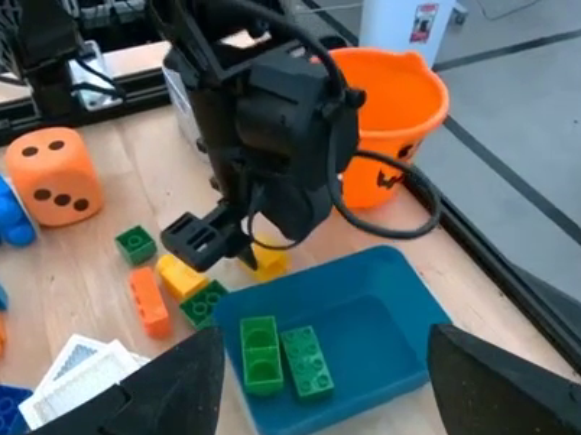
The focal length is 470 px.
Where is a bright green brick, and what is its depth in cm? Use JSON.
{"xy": [198, 305], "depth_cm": 45.0}
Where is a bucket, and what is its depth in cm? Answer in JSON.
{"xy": [403, 110], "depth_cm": 54.3}
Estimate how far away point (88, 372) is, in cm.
38.5
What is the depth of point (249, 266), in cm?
46.5
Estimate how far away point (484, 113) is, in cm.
216.1
